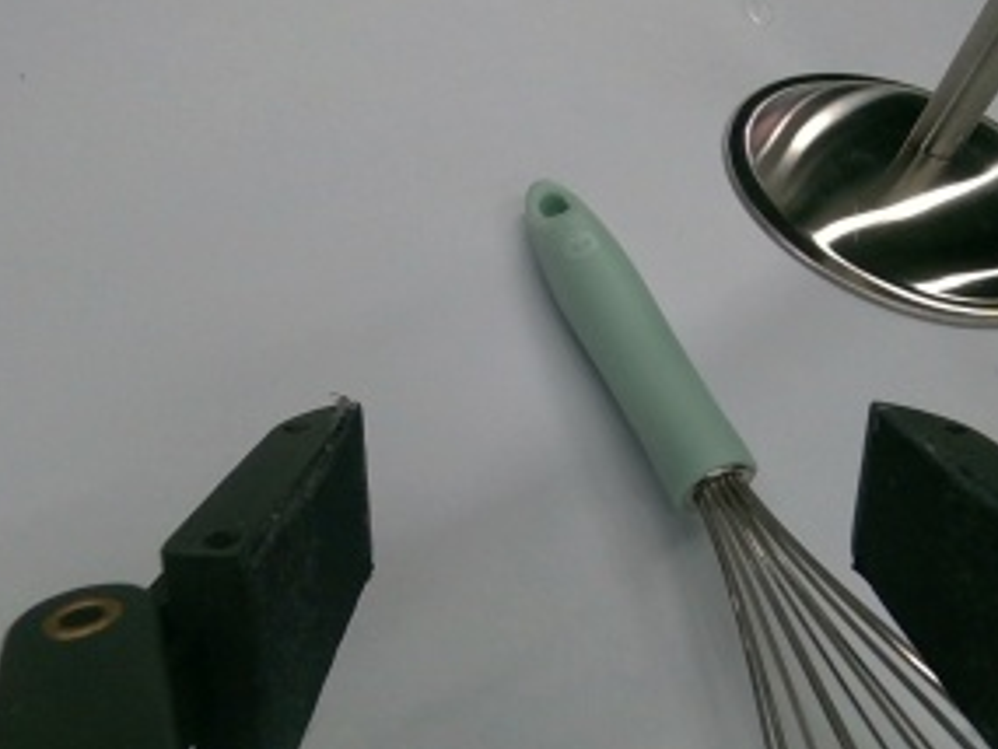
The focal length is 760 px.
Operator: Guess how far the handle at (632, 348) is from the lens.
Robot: 20.2 cm.
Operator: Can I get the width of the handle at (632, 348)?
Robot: 2.4 cm.
